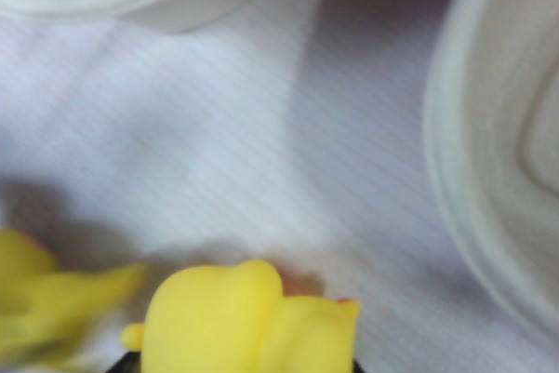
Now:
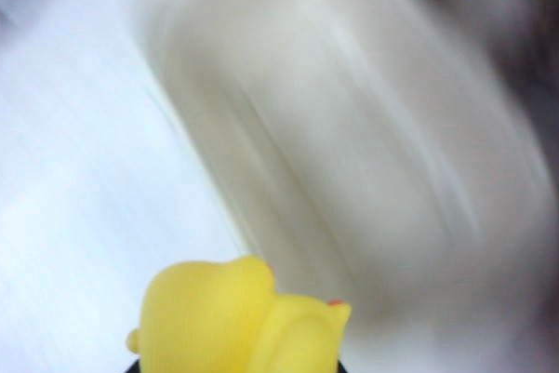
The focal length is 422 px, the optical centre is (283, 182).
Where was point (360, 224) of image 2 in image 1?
out of view
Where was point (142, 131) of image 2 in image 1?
out of view
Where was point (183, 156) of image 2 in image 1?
out of view
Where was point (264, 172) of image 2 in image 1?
out of view
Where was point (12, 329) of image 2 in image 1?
out of view
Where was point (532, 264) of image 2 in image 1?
out of view
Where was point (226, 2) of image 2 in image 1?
out of view
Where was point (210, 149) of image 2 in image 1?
out of view
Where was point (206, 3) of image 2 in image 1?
out of view
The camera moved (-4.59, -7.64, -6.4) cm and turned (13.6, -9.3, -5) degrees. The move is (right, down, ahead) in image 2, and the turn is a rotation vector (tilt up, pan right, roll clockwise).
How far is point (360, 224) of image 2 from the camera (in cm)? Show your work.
In image 1: out of view, so can't triangulate
Depth ≈ 20.8 cm
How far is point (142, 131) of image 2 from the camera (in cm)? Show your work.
In image 1: out of view, so can't triangulate
Depth ≈ 25.8 cm
